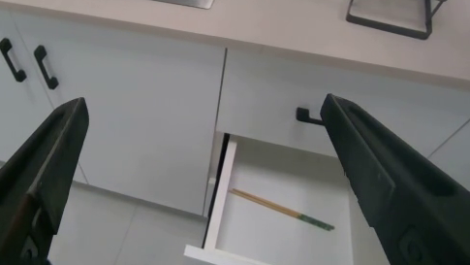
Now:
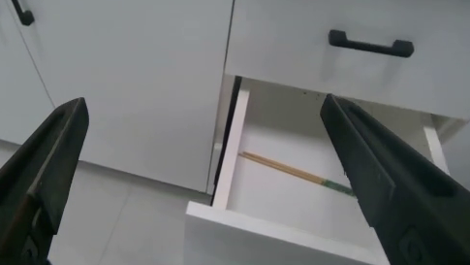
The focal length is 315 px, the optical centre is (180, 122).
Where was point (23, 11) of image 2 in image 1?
[50, 77]
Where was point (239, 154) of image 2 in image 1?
[229, 191]
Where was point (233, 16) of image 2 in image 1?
[222, 93]
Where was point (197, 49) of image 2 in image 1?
[194, 112]
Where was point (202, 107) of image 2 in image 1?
[198, 152]
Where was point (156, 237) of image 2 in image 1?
[158, 254]
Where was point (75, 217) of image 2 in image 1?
[86, 236]
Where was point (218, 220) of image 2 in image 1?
[211, 261]
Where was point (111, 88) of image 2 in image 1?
[121, 135]
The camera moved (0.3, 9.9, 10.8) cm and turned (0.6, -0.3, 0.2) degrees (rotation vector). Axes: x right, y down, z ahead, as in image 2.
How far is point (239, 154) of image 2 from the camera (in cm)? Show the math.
Match in image 1: (229, 191)
Lens distortion: small
With the camera's turn undone = (229, 191) rotated by (-0.6, 0.3, -0.2) degrees = (231, 194)
Disparity in y = 194 - 154 = 40 px
Pixels from centre = 194 - 122 = 72 px
Depth = (focal length * move down - pixels from centre * move ahead) / disparity = (315 * 9.9 - 72 * 10.8) / 40 = (3118.5 - 777.6) / 40 = 2340.9 / 40 = 58.5 cm
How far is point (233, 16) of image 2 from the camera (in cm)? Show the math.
Match in image 1: (222, 93)
Lens distortion: small
With the camera's turn undone = (222, 93) rotated by (-0.6, 0.3, -0.2) degrees = (224, 96)
Disparity in y = 96 - 16 = 80 px
Pixels from centre = 96 - 122 = -26 px
Depth = (focal length * move down - pixels from centre * move ahead) / disparity = (315 * 9.9 - (-26) * 10.8) / 80 = (3118.5 - (-280.8)) / 80 = 3399.3 / 80 = 42.5 cm
